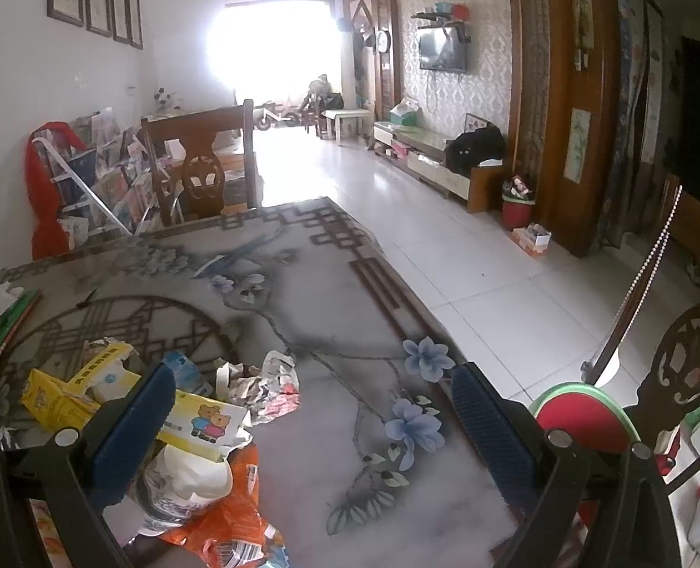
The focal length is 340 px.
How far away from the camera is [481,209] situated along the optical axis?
2521 mm

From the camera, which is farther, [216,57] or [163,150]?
[216,57]

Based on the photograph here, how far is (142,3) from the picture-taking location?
1912 millimetres

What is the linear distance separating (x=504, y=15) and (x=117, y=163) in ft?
9.204

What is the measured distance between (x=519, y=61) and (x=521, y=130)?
52.8 centimetres

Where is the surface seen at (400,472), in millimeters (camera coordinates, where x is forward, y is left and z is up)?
(258, -46, -160)

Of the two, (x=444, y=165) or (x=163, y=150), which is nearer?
(x=163, y=150)

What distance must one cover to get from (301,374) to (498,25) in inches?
114.01

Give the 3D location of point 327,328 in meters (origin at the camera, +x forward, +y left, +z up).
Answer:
(0.407, 0.027, -0.053)

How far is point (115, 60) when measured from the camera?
1.481m

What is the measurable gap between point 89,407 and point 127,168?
152.9 cm

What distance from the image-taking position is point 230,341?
0.385 meters

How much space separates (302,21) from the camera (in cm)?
406.2

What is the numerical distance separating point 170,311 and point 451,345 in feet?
1.218

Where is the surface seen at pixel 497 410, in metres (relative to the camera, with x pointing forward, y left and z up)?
(0.082, -0.041, -0.034)

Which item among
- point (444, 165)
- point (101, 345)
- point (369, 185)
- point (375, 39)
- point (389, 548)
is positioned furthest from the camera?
point (375, 39)

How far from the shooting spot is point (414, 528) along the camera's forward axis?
0.215 metres

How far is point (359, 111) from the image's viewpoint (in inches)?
169.92

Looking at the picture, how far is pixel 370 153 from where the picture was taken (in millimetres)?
3948

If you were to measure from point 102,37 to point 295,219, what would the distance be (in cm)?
195.8

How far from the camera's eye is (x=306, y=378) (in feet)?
1.132

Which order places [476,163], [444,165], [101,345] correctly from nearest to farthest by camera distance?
1. [101,345]
2. [476,163]
3. [444,165]

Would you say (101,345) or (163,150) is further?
(163,150)
